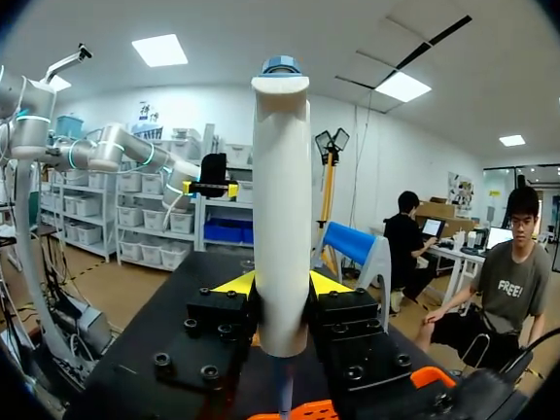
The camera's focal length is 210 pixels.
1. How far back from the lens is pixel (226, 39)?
1511 mm
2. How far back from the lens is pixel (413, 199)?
1746 mm
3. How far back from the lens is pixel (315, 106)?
2716 mm
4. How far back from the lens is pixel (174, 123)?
2445 mm
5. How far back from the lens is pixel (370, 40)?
1297 mm
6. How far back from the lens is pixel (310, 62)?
1893 mm
